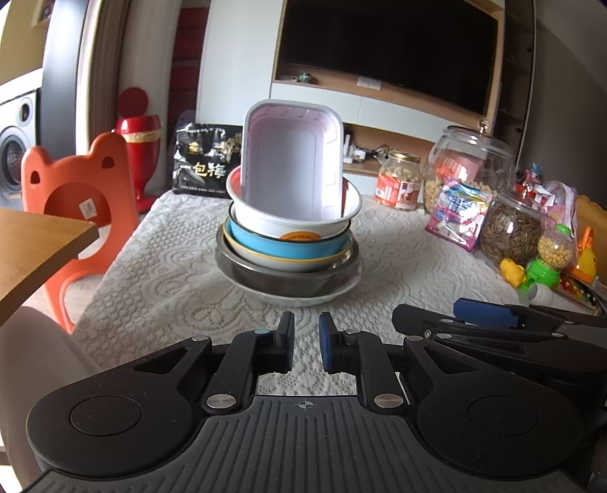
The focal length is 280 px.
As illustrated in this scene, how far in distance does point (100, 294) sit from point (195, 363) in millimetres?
297

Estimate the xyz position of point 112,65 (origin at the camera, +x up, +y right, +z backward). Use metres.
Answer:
(1.060, -1.099, -1.075)

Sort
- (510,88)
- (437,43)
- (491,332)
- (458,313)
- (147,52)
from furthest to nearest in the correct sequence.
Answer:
(510,88) → (437,43) → (147,52) → (458,313) → (491,332)

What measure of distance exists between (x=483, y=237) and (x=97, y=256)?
0.90 m

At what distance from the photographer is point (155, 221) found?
0.46 metres

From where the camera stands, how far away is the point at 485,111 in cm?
179.1

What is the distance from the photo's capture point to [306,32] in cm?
143.5

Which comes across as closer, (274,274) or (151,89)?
(274,274)

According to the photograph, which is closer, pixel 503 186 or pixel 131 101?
pixel 503 186

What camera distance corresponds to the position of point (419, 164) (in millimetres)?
675

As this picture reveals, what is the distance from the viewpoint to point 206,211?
0.53 metres

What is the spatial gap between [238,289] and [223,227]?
80 mm

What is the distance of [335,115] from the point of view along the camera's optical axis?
312 millimetres

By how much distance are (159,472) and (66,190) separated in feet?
2.37

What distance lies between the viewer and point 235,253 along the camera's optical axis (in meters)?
0.29

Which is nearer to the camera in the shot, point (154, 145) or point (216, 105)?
point (154, 145)

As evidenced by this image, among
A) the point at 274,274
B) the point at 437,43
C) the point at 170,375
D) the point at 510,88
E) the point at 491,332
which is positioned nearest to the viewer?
the point at 170,375

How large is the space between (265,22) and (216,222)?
1563 mm

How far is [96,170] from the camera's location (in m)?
0.50

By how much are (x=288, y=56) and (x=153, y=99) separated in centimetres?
88.8

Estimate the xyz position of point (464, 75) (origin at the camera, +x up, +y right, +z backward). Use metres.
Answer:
(1.371, 1.256, -1.643)

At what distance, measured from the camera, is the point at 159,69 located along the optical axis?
4.215ft

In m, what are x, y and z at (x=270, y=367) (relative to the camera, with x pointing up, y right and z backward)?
(-0.043, -0.013, -0.097)
